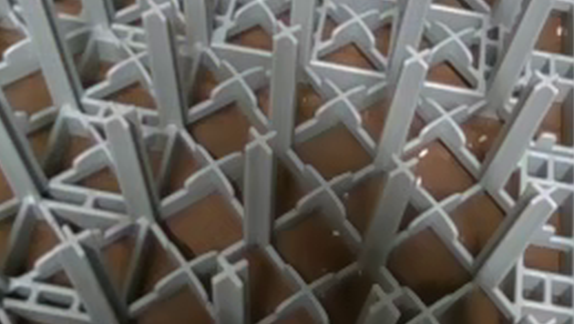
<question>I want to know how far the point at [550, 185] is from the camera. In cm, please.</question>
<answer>35.1cm.</answer>
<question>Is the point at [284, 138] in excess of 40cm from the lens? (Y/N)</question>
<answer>N.</answer>
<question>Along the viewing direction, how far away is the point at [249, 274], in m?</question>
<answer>0.323m.</answer>
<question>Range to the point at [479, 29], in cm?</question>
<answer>40.3cm.</answer>
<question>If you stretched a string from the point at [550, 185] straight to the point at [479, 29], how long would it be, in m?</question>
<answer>0.101m.</answer>
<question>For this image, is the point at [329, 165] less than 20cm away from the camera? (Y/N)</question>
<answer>N.</answer>
